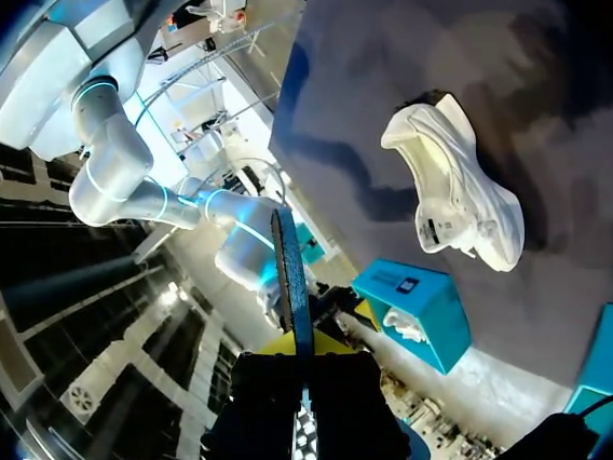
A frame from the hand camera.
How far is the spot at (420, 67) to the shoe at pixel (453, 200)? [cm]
~19.5 cm
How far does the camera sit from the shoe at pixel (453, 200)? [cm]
~21.5 cm
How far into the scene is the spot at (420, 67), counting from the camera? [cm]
~22.9 cm
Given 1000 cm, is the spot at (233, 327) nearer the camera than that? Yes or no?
yes
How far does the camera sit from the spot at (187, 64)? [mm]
~2343 mm
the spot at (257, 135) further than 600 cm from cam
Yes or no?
no
